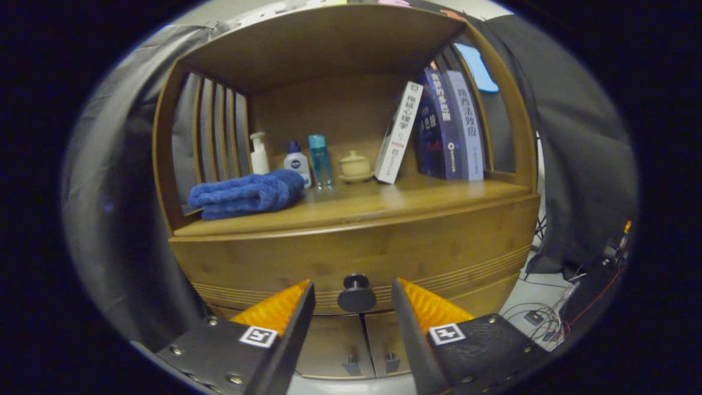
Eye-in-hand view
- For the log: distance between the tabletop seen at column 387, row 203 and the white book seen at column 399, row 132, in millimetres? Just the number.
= 195
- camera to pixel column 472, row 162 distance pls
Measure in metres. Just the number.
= 0.301
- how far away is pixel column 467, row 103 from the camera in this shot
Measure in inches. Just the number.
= 10.7
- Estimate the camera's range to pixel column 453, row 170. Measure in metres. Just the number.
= 0.331
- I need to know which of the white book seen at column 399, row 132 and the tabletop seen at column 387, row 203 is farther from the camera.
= white book
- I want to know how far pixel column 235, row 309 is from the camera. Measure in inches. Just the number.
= 8.5
